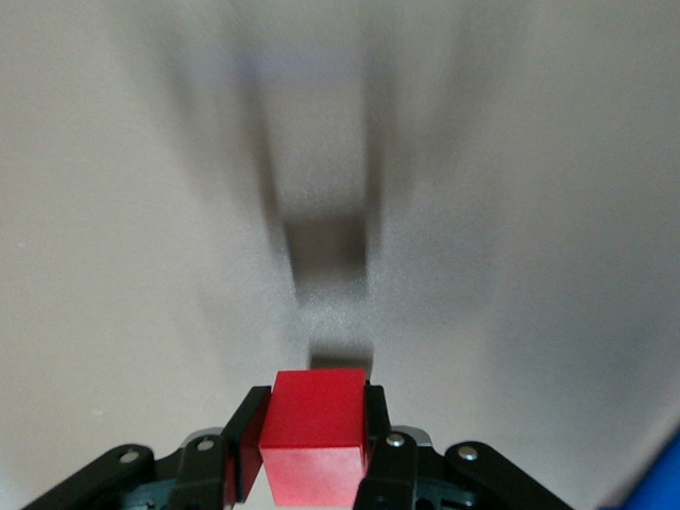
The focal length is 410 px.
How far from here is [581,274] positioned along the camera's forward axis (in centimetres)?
20.2

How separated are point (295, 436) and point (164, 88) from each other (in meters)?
0.132

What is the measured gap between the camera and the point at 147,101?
0.153 m

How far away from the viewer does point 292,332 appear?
217 millimetres

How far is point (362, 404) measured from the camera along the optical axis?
0.150 m

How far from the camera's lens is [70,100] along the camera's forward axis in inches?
5.98

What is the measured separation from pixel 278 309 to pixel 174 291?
0.052 meters

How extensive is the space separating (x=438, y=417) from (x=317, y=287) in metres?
0.126

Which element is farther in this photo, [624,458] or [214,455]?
[624,458]

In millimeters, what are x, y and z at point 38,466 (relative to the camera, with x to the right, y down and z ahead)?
(-205, 142, 275)

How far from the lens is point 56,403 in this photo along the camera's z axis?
244 mm

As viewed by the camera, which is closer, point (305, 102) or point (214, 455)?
point (214, 455)

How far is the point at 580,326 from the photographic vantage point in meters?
0.221

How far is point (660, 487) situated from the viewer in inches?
10.77

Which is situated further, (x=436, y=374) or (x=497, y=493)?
(x=436, y=374)

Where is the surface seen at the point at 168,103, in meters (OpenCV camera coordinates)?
(-0.065, -0.058, 0.153)

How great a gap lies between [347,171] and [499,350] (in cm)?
13.6

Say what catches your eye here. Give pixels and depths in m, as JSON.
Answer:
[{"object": "small bright red cube", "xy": [316, 434], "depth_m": 0.137}]
